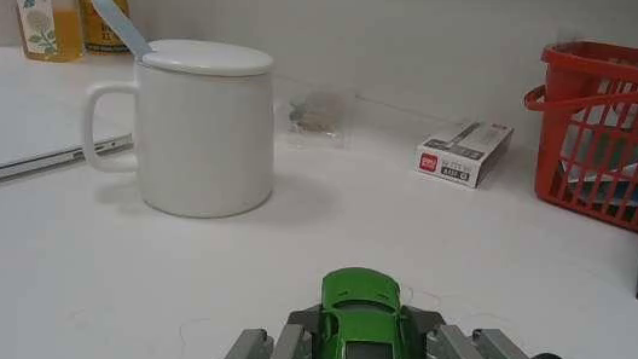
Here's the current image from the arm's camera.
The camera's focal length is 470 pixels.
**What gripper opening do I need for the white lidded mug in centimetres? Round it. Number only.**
11

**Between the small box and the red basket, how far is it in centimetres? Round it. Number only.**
13

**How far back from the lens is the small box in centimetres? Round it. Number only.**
41

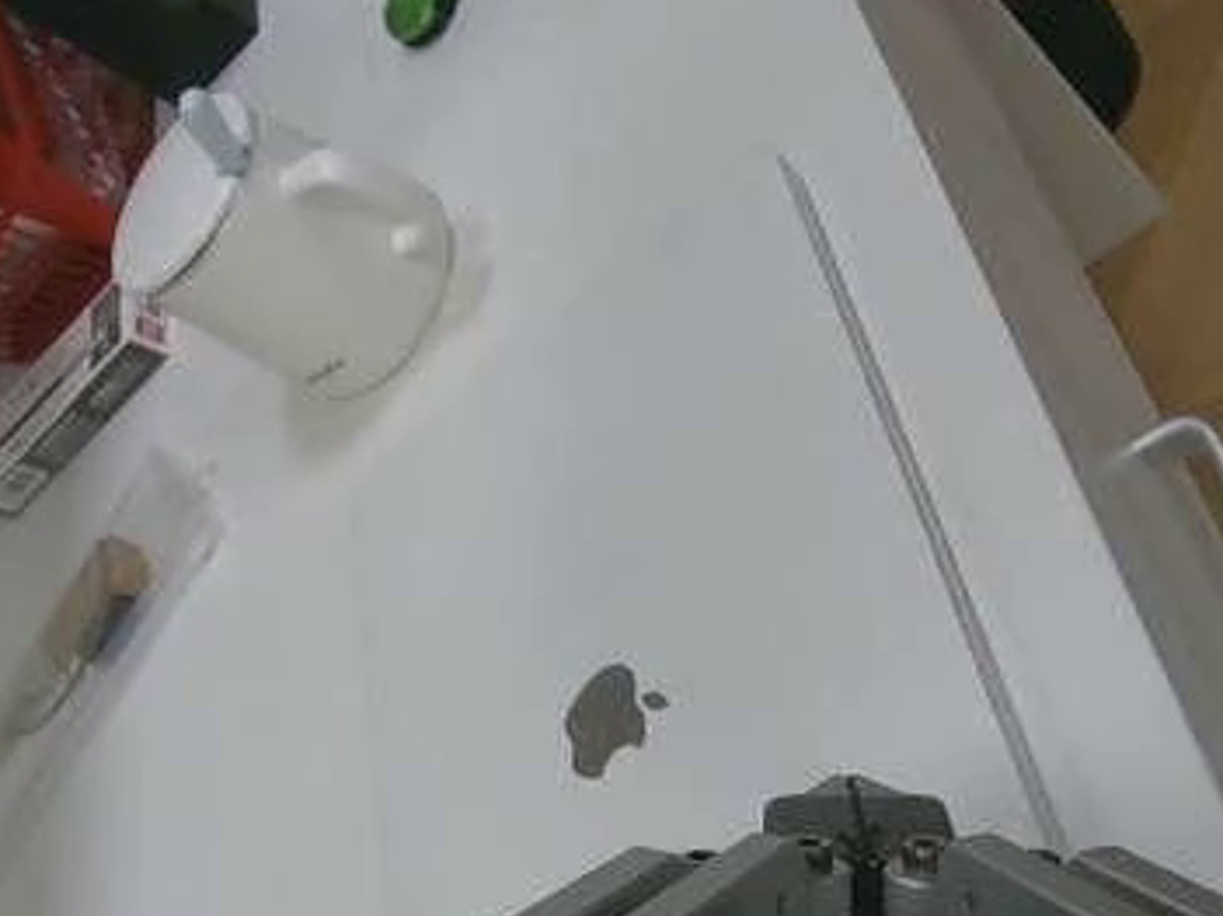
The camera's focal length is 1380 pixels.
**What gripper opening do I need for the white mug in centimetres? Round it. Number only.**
12

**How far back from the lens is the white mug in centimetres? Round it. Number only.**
50

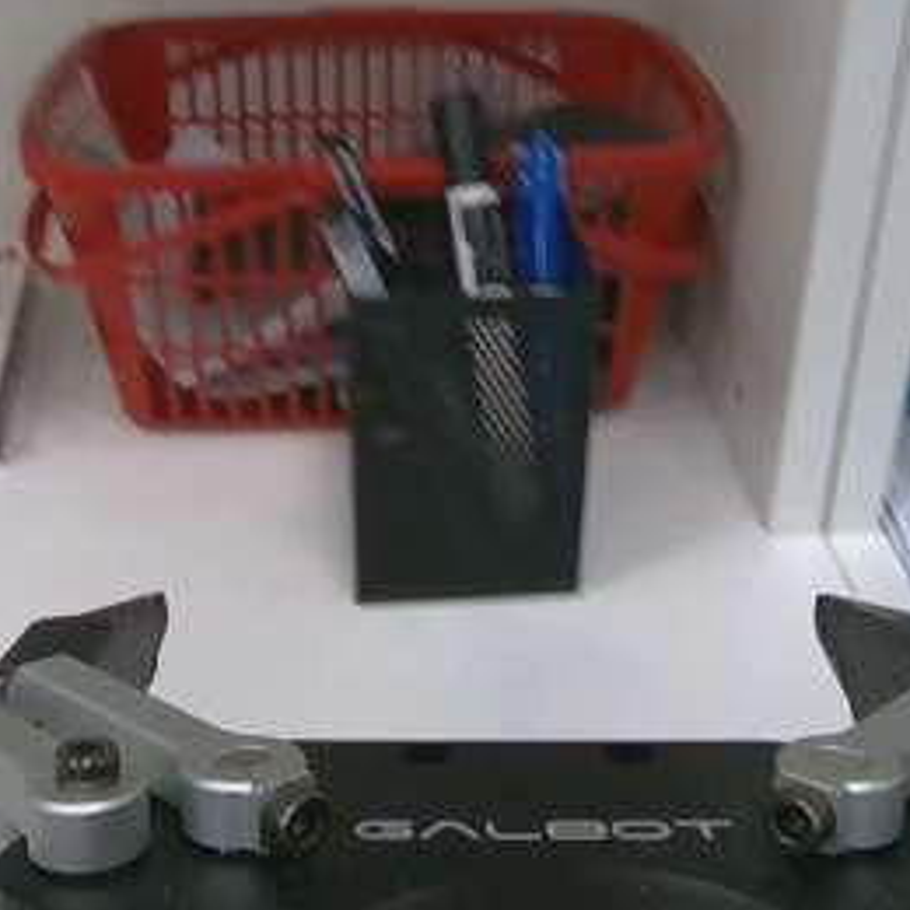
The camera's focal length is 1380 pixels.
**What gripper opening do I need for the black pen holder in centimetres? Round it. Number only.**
7

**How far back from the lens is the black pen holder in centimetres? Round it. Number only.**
40

